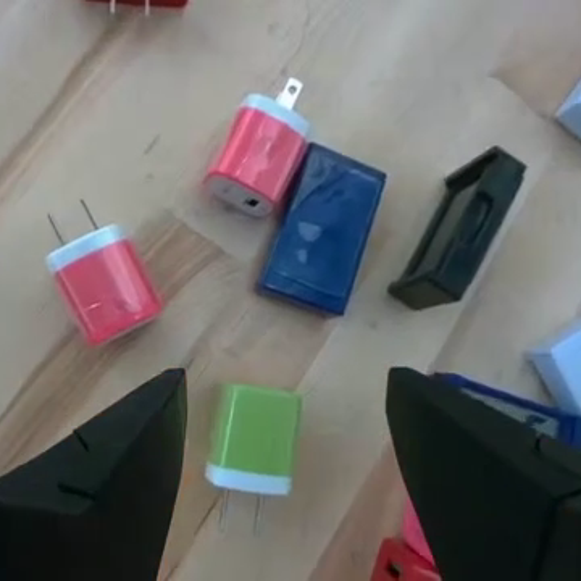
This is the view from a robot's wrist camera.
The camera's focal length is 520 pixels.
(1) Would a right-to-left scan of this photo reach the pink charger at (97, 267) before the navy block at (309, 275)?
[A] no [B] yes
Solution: A
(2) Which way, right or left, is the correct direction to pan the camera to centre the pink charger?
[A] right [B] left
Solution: B
